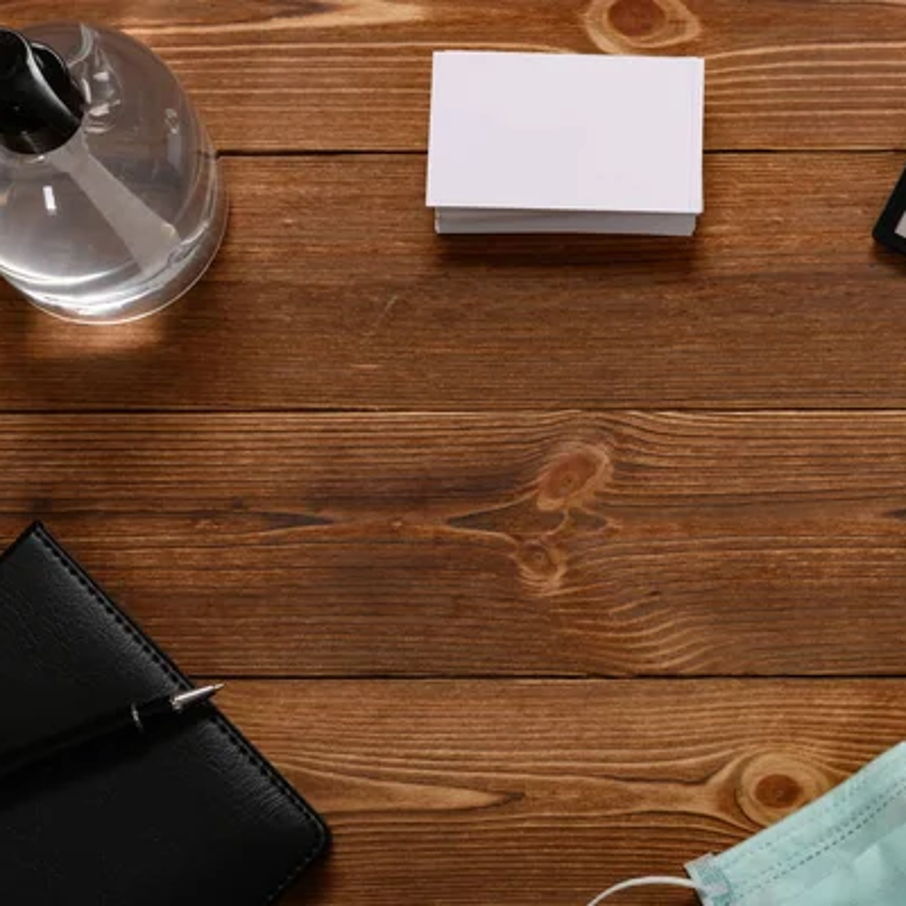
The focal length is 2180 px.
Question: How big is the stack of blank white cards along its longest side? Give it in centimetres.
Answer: 9

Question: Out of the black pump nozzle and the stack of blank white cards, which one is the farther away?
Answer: stack of blank white cards

